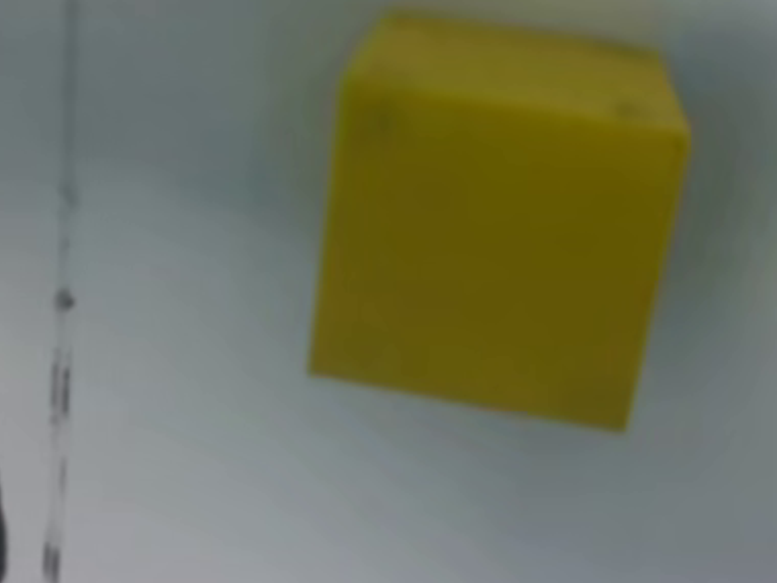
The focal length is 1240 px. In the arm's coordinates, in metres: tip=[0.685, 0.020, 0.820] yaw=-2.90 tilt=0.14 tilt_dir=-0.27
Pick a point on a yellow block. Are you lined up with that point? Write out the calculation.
Yellow block: at (508, 162)
Spot straight below the gripper: (466, 272)
Error right in the image: about 0.005 m
Error up in the image: about 0.015 m
Image right, in the arm's axes = (cos(yaw), sin(yaw)) = (cos(-2.90), sin(-2.90)) = (-0.971, -0.239)
Image up, in the arm's axes = (-sin(yaw), cos(yaw)) = (0.239, -0.971)
Move = error right * image right + error up * image up = 0.005 * (-0.971, -0.239) + 0.015 * (0.239, -0.971) = (-0.001, -0.016) m
Target = tip + move = (0.685, 0.020) + (-0.001, -0.016) = (0.684, 0.004) m
Distance to move = sqrt((-0.001)^2 + (-0.016)^2) = 0.016 m
Lined up (within 0.02 m)? 0.016 < 0.02, so yes
